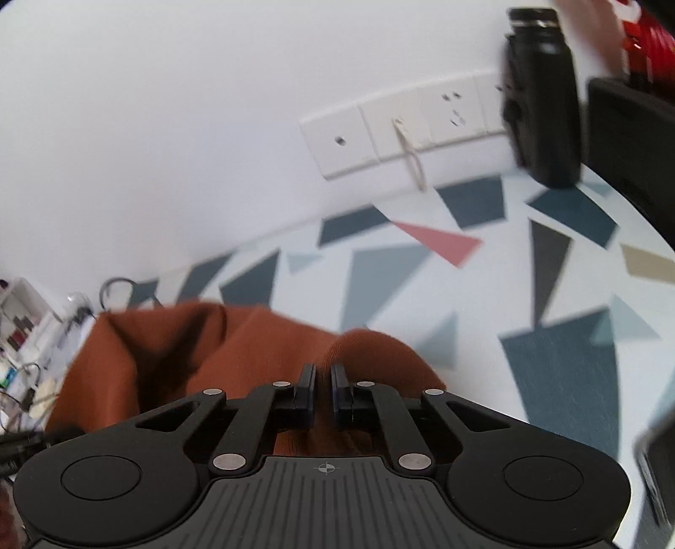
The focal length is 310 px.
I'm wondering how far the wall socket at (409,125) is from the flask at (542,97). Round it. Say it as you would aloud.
seven inches
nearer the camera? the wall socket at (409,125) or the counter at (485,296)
the counter
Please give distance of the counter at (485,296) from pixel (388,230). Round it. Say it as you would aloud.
seven inches
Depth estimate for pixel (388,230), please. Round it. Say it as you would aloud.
fifteen inches
